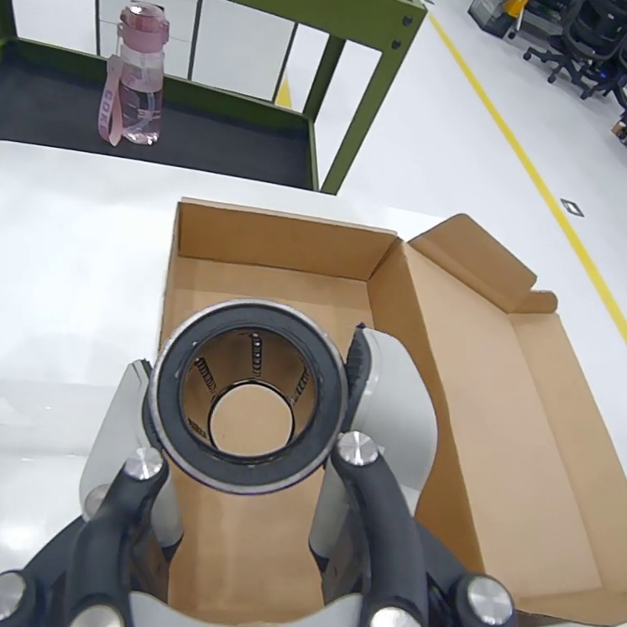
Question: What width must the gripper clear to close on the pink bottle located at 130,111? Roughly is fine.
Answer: A grasp on the pink bottle located at 130,111 requires a jaw opening of about 93 mm.

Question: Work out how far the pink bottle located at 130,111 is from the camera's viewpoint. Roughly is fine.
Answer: The estimated depth of the pink bottle located at 130,111 from the camera is 719 mm.

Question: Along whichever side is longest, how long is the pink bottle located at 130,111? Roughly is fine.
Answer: The overall length of the pink bottle located at 130,111 works out to 218 mm.

